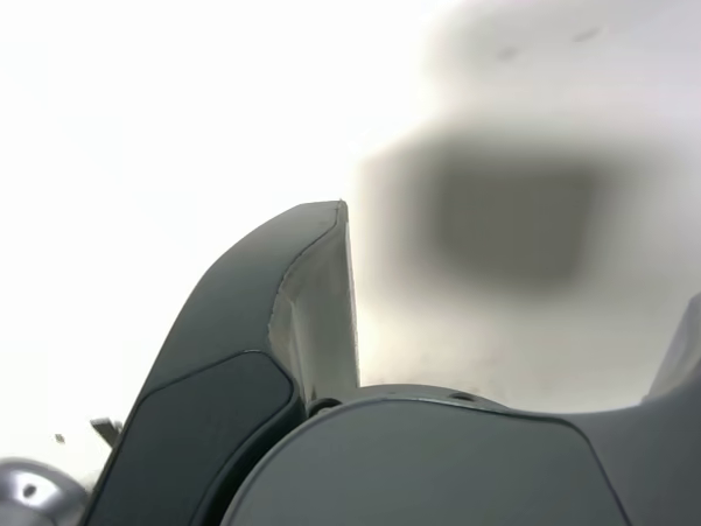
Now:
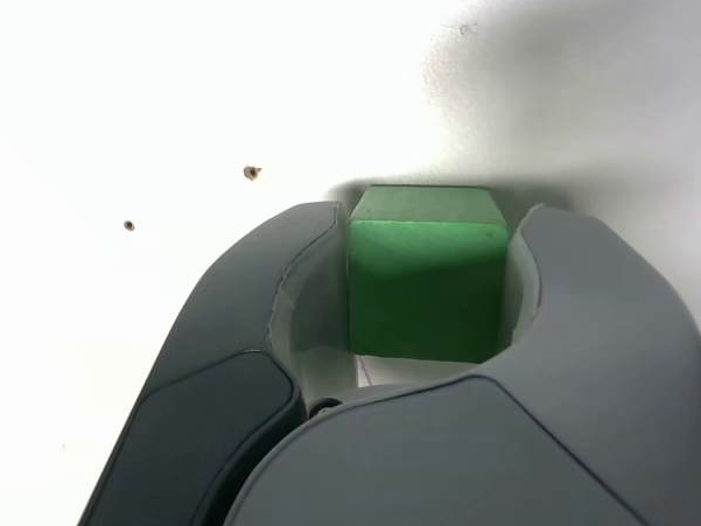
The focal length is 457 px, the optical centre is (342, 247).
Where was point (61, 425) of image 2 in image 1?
[46, 67]
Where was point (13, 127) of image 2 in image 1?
out of view
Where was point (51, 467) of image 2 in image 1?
[36, 126]
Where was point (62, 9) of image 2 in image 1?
out of view
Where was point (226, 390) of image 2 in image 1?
on the gripper
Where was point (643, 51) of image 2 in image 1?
out of view
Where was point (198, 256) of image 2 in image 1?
out of view
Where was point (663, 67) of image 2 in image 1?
out of view
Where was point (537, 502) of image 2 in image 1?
on the gripper
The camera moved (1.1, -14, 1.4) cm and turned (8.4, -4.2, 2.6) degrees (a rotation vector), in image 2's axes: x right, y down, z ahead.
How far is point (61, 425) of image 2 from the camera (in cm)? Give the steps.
Same point in image 1: (46, 67)
Lens distortion: small
Without the rotation = (46, 67) rotated by (-8.4, 4.2, -2.6) degrees = (97, 158)
Parallax in y = 158 - 425 = -267 px
Pixels from centre = 158 - 247 = -89 px
Depth = (focal length * move down - pixels from centre * move ahead) / parallax = (457 * (-14) - (-89) * 1.4) / (-267) = (-6398 - (-124.6)) / (-267) = -6273.4 / (-267) = 23.5 cm
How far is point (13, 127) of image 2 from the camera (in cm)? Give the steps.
Same point in image 1: out of view, so can't triangulate
Depth ≈ 17.4 cm
